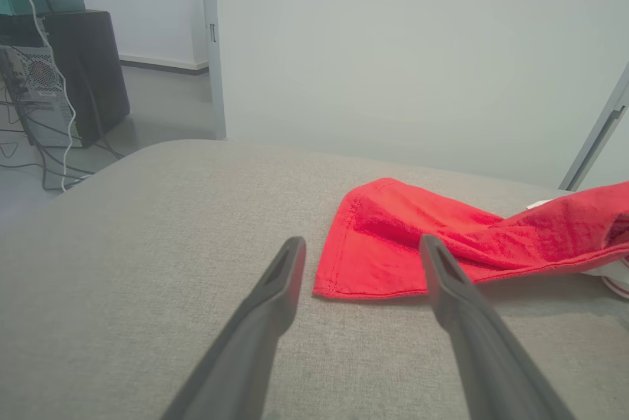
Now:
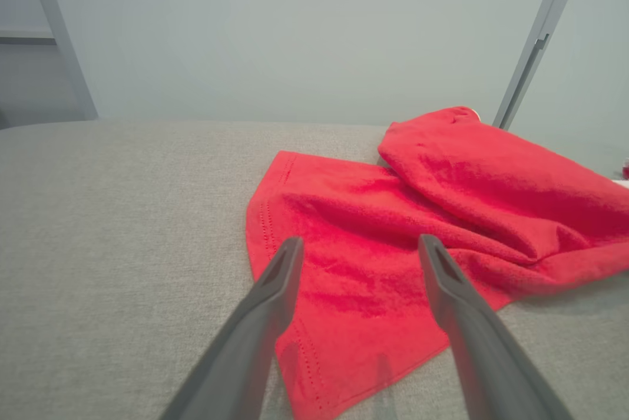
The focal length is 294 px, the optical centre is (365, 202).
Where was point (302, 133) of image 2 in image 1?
[401, 172]
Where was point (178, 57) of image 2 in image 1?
[298, 99]
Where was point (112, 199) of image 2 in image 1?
[280, 201]
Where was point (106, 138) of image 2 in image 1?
[262, 157]
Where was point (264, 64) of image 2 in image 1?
[363, 111]
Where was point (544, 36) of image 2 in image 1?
[620, 107]
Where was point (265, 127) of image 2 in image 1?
[372, 163]
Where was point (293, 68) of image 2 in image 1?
[386, 116]
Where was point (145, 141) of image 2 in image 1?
[290, 163]
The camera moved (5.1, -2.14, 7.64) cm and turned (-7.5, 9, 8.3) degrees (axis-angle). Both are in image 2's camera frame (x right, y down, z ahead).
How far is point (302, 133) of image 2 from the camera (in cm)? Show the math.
In image 1: (401, 172)
Lens distortion: small
With the camera's turn undone = (401, 172) rotated by (7.5, -9, -8.3) degrees = (347, 131)
Disparity in x = 347 - 302 = 45 px
Pixels from centre = 347 - 365 = -18 px
Depth = (focal length * move right - pixels from centre * move ahead) / disparity = (294 * 5.1 - (-18) * 7.64) / 45 = (1499.4 - (-137.52)) / 45 = 1636.92 / 45 = 36.4 cm
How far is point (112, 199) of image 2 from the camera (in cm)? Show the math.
In image 1: (280, 201)
Lens distortion: too large to triangulate
Depth ~ 21.6 cm
